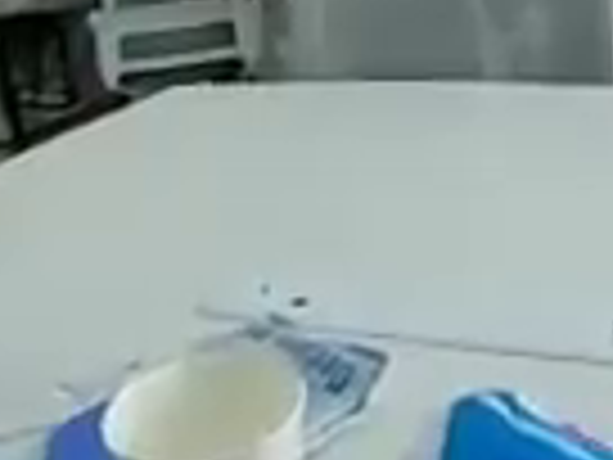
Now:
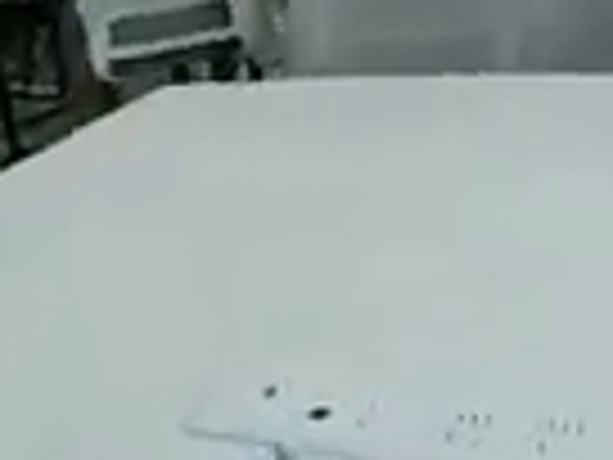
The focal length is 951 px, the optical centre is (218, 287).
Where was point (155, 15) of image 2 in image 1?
[164, 33]
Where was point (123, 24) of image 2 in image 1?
[134, 40]
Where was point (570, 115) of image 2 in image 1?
[522, 112]
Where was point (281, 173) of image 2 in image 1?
[275, 149]
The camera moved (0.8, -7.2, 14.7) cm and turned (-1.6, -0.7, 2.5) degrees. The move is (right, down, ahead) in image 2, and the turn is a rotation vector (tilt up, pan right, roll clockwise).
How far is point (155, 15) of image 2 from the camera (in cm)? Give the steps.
Match in image 1: (164, 33)
Lens distortion: too large to triangulate
Estimated depth: about 283.5 cm
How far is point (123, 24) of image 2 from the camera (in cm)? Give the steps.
Match in image 1: (134, 40)
Lens distortion: too large to triangulate
Estimated depth: about 285.9 cm
